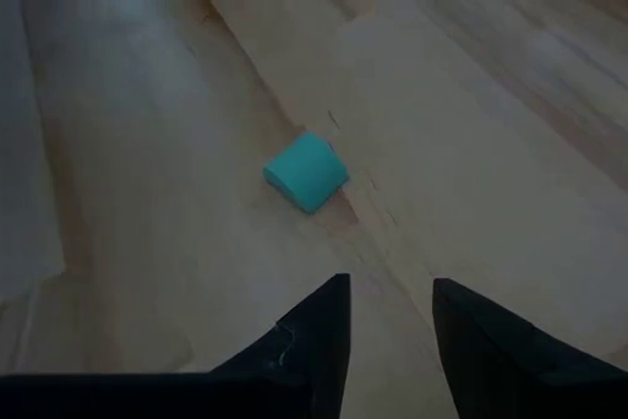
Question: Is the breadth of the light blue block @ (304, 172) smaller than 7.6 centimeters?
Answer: yes

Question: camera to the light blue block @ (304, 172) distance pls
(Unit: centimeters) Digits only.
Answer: 19.3

